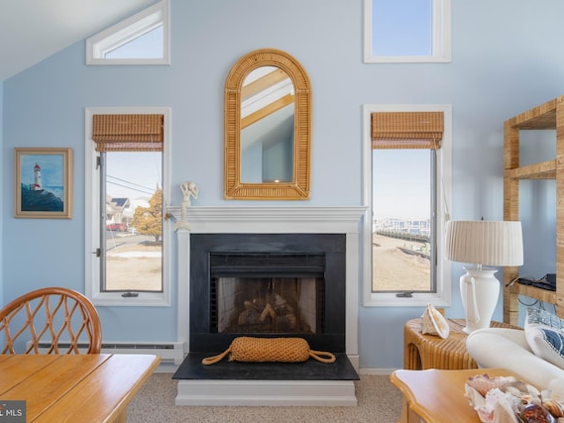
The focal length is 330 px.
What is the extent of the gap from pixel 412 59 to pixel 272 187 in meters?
1.49

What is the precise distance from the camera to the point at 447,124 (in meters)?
2.64

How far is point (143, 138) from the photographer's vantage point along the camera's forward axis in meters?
2.62

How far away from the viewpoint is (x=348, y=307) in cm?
259

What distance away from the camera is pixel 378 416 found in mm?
2079

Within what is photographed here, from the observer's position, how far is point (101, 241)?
2722mm

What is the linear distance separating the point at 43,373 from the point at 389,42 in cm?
303

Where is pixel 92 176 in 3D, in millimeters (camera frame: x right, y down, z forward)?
(-1523, -279, 2637)

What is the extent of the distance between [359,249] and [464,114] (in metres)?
1.35

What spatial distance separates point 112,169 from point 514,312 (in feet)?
11.0

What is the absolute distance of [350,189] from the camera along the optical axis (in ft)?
8.61

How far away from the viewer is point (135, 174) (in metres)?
2.73

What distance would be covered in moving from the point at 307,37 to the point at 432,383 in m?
2.46

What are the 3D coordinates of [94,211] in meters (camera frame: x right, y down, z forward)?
(-1.52, 0.00, 2.66)

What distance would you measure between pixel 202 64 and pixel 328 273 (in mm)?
1920

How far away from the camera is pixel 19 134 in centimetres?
261

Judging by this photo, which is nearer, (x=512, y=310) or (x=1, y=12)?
(x=1, y=12)

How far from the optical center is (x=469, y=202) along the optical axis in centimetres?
265

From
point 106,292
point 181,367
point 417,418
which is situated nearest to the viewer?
point 417,418

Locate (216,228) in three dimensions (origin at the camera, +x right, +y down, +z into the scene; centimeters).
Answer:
(-51, 13, 257)

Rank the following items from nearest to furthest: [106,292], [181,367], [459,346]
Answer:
1. [459,346]
2. [181,367]
3. [106,292]

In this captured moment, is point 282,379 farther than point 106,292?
No

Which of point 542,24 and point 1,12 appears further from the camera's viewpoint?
point 542,24
